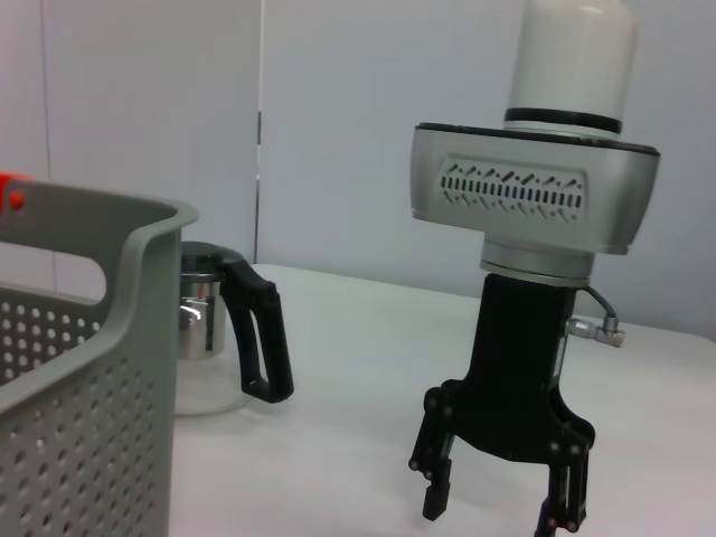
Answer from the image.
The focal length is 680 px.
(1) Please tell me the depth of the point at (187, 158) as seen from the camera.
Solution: From the viewpoint of this photo, the point at (187, 158) is 29.7 in away.
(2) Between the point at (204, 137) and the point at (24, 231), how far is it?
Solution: The 3D distance between the point at (24, 231) and the point at (204, 137) comes to 16.9 in.
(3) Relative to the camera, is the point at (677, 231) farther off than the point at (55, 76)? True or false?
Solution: true
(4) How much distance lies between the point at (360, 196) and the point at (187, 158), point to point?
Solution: The segment joining the point at (360, 196) and the point at (187, 158) has a length of 9.3 in.
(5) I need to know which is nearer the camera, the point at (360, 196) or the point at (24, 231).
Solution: In this photo, of the point at (360, 196) and the point at (24, 231), the one closer to the camera is the point at (24, 231).
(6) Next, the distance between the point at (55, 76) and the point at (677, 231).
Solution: The estimated distance from the point at (677, 231) to the point at (55, 76) is 26.8 in.
